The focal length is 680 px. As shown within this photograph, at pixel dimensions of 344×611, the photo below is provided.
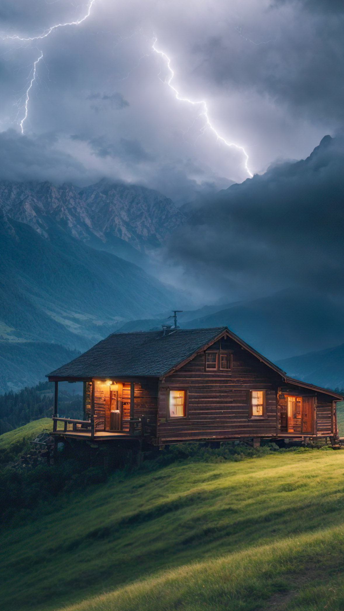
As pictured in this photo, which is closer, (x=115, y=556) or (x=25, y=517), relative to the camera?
(x=115, y=556)

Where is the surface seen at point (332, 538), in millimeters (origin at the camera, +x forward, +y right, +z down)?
(20418, 4610, 6746)

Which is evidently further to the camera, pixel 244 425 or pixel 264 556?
pixel 244 425

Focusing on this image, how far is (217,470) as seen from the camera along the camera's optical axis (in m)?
40.0

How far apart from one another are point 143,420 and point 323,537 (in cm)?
2857

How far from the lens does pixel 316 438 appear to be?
171 feet

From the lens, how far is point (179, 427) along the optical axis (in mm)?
47851

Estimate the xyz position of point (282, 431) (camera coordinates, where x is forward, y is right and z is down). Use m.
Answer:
(53.43, 8.38, 9.78)

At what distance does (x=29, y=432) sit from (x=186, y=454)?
38.8 m

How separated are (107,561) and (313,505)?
27.9 feet

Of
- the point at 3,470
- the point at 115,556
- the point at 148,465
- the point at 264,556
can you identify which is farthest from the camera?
the point at 3,470

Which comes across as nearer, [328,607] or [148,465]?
[328,607]

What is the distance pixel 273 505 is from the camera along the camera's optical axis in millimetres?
27766

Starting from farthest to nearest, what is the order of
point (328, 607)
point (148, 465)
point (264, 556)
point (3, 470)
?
1. point (3, 470)
2. point (148, 465)
3. point (264, 556)
4. point (328, 607)

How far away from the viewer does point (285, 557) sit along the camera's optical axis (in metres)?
19.8

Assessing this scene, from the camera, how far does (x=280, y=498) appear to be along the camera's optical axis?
2891 cm

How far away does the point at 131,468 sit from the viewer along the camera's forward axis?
4773 cm

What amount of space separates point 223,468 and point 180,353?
410 inches

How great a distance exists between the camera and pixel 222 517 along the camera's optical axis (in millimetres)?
28014

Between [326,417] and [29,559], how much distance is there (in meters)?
28.8

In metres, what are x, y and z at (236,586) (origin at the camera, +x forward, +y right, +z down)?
(18.47, 1.66, 7.34)

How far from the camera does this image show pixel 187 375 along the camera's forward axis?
158 feet

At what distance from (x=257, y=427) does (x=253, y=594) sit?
33.3 metres
